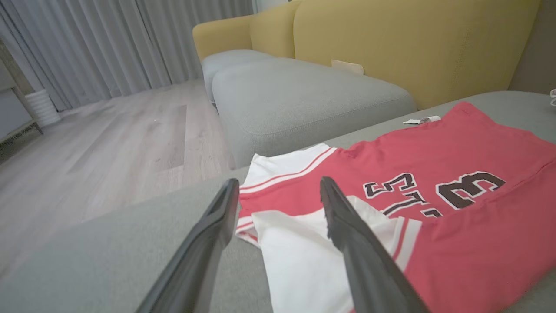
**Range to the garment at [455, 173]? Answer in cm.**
24.1 cm

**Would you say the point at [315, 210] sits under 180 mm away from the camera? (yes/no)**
no

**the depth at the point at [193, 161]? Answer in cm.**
114.1 cm

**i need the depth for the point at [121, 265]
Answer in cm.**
21.8 cm

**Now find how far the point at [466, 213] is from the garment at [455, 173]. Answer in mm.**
65 mm

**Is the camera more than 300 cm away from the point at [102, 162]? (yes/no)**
no

